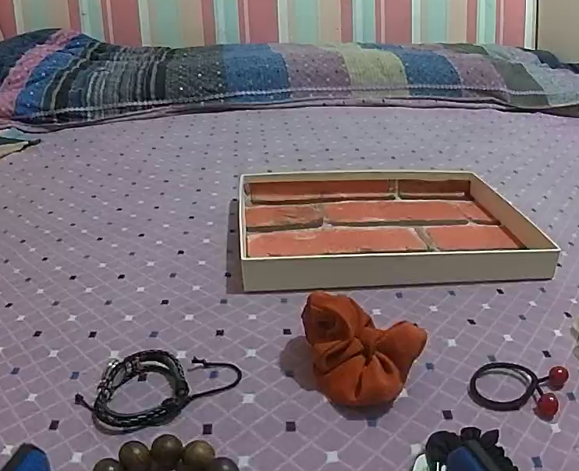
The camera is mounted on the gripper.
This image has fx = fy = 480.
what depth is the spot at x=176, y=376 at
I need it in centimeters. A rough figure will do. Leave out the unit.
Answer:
32
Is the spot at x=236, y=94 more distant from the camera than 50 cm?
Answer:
Yes
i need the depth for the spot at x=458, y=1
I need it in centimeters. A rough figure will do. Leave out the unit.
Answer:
175
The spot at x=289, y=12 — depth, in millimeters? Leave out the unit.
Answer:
1753
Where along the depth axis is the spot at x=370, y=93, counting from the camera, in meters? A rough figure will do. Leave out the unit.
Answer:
1.26
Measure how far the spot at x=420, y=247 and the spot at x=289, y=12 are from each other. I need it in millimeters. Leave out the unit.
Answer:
1528
